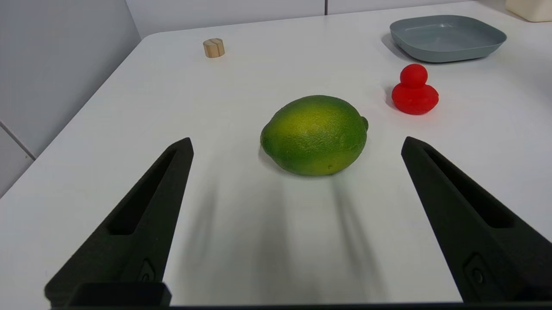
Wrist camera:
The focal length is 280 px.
deeper object, the point at column 398, row 88 vs the point at column 260, row 64	point at column 260, row 64
deeper object, the point at column 68, row 249 vs the point at column 49, row 43	point at column 49, row 43
deeper object, the point at column 242, row 159 vs the point at column 112, row 142	point at column 112, row 142
the point at column 512, row 100 z distance from camera (centimeters)	30
range the point at column 242, row 159 to the point at column 49, row 43 (centimeters)	30
the point at column 512, row 100 → the point at column 112, row 142 length (centimeters)	44
